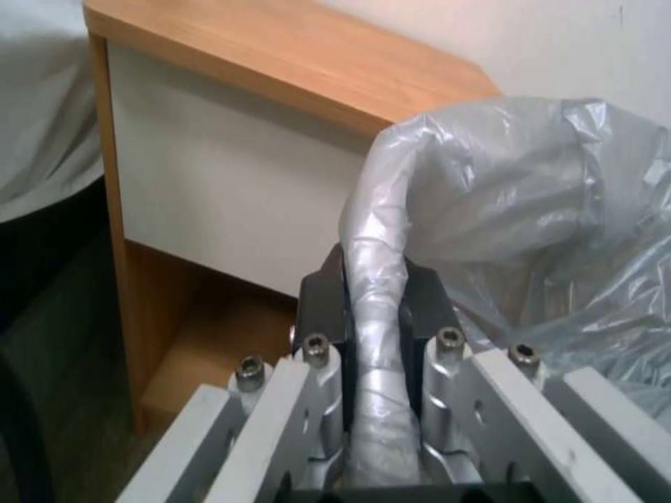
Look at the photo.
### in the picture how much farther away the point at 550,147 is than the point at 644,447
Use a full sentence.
Measured from the camera, the point at 550,147 sits behind the point at 644,447 by 8.0 cm.

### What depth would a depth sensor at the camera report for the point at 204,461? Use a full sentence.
Measured from the camera, the point at 204,461 is 7.2 cm away.

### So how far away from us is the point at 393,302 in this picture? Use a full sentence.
Judging by eye, the point at 393,302 is 10.6 cm from the camera.

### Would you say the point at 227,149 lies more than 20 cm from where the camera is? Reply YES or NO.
YES

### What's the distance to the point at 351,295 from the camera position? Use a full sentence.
The point at 351,295 lies at roughly 11.1 cm from the camera.

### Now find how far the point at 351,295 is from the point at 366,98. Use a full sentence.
The point at 366,98 and the point at 351,295 sit about 21.7 cm from each other.

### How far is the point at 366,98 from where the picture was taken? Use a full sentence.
From where the picture was taken, the point at 366,98 is about 29.6 cm away.

